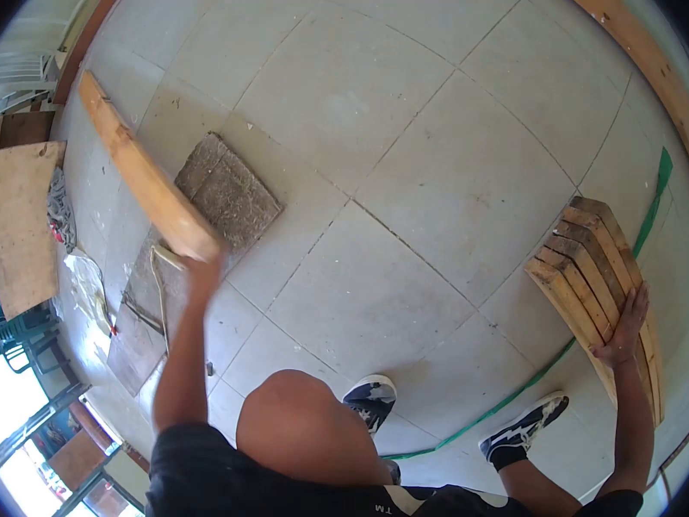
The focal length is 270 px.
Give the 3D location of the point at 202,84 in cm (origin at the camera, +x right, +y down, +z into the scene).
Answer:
(-30.8, -38.0, 42.4)

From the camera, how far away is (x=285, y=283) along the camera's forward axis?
1.634ft

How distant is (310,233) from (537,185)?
1.343 ft

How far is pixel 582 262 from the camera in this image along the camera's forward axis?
27.4cm

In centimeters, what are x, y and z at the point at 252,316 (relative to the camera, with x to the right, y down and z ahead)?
(-19.9, 12.6, 54.0)

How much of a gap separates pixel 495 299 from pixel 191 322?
1.617ft

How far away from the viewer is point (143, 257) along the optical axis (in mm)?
556

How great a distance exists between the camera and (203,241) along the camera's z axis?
0.432 metres

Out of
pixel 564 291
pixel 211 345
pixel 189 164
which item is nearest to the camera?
pixel 564 291

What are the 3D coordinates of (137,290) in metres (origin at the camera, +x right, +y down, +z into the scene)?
(-0.604, 0.092, 0.597)

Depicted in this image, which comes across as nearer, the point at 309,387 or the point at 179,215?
the point at 309,387

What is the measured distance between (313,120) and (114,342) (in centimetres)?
112.3

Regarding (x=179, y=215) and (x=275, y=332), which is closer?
(x=179, y=215)

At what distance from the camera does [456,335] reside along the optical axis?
451 millimetres

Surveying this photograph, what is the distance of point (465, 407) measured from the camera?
1.597 ft

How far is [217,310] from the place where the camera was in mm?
564

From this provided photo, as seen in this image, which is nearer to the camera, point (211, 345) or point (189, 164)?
point (189, 164)

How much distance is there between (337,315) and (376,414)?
0.776 feet

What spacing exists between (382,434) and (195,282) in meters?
0.581

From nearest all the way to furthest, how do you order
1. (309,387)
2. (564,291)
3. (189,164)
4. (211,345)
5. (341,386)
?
(309,387) → (564,291) → (189,164) → (341,386) → (211,345)

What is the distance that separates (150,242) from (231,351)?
0.345 metres

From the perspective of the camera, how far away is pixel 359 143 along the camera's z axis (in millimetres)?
402

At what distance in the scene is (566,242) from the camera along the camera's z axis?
305mm
